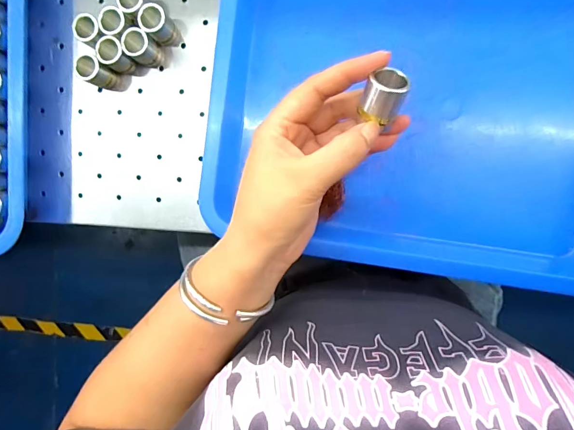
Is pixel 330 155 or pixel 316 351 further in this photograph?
pixel 316 351

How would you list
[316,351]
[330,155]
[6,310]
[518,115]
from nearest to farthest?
[330,155] → [316,351] → [518,115] → [6,310]

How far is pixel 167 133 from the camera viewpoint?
0.33 metres

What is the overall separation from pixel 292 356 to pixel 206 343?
6.3cm

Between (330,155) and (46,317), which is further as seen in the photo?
(46,317)

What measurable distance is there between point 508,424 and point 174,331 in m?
0.20

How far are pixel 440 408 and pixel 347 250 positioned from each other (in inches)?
4.94

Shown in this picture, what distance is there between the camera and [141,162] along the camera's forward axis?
0.34 meters

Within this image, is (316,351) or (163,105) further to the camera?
(163,105)

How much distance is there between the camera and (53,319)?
42.73 inches

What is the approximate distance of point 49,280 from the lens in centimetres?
109.8

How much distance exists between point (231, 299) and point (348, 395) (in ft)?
0.29

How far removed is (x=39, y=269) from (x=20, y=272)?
57mm

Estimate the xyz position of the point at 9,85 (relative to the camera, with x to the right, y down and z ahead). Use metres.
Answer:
(-0.240, -0.112, 0.302)

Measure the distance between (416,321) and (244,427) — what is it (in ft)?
0.48

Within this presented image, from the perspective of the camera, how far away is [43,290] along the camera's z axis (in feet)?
3.62

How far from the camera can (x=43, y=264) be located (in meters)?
1.10

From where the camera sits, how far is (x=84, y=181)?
0.35m

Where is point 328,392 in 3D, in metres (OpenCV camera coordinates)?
(0.023, 0.102, 0.214)

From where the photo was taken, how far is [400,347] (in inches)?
9.68

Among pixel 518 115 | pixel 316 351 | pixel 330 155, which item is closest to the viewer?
pixel 330 155

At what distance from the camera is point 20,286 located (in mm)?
1094

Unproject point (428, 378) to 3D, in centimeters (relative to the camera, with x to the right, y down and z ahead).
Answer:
(8.1, 9.5, 22.2)
